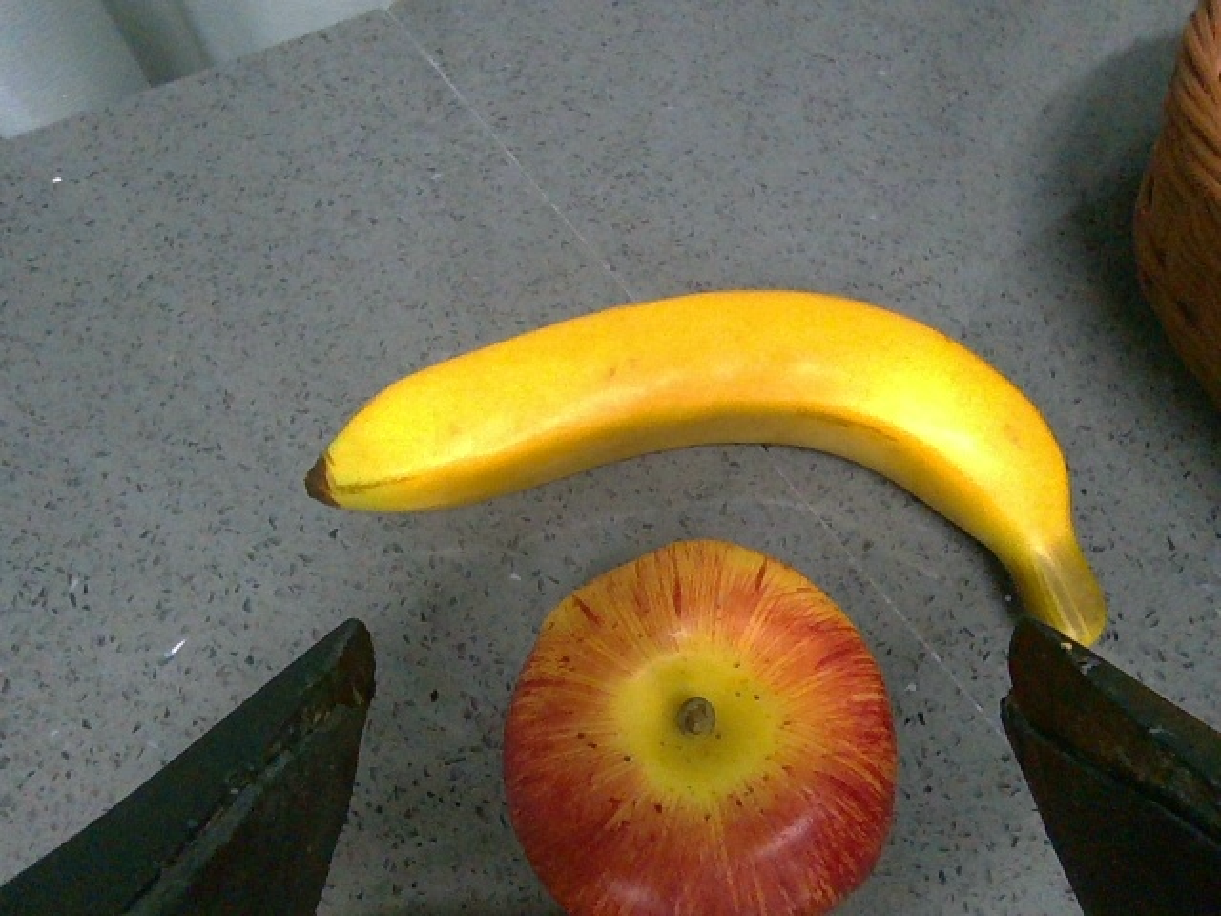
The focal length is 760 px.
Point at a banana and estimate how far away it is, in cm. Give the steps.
Position in the image: (849, 380)
Edges: (419, 370), (1070, 491)
Size in the image = √((1070 - 419)² + (491 - 370)²) = 662 px
Actual size ≈ 15.9 cm
Distance = focal length · actual size / size in the image = 760 · 15.9 / 662 = 18.3 cm
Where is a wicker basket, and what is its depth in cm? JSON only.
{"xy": [1179, 189], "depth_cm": 20.1}
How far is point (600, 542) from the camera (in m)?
0.200
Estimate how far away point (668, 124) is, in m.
0.275
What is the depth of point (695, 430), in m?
0.193
